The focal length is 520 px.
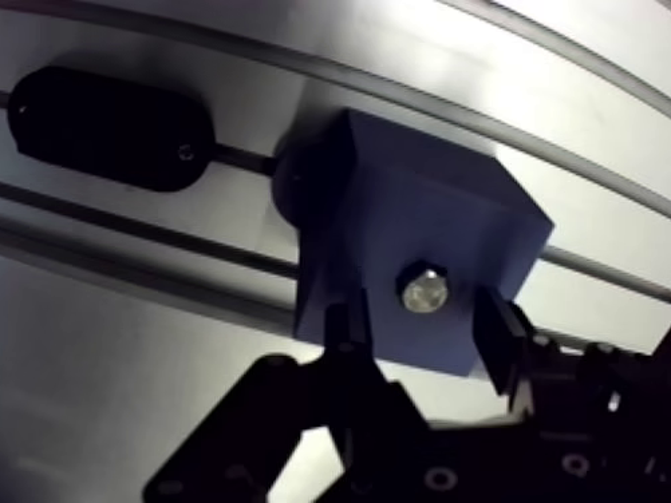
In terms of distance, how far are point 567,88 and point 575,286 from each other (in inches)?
4.47

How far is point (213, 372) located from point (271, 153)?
0.420 ft

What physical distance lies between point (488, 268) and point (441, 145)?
6.2 centimetres

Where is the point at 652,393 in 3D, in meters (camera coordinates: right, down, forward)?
(0.079, 0.035, 0.107)

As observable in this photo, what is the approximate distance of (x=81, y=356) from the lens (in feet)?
0.885

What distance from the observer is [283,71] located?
0.211 metres

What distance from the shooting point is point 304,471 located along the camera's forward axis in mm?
323

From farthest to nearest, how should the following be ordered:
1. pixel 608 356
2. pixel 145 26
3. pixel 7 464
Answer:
pixel 7 464
pixel 145 26
pixel 608 356

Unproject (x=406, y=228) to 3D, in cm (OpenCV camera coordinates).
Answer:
(2.4, -0.8, 17.1)

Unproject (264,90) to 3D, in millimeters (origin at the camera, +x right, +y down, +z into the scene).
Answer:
(-31, -70, 215)

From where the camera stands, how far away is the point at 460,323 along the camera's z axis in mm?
190

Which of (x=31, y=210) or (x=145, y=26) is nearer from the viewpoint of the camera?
(x=145, y=26)

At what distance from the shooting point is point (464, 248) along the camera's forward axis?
175 millimetres

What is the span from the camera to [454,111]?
8.96 inches

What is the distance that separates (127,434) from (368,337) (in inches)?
9.24

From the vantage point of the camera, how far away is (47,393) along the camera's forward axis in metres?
0.285

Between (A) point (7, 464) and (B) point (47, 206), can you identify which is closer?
(B) point (47, 206)

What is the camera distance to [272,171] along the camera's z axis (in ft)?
0.777

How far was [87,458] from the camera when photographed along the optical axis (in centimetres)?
31.7

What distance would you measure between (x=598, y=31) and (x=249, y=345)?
0.237 m

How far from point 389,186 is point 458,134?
81mm

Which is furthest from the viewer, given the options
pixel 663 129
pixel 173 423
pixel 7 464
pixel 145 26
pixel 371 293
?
pixel 7 464

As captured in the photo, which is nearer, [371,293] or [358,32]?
[371,293]
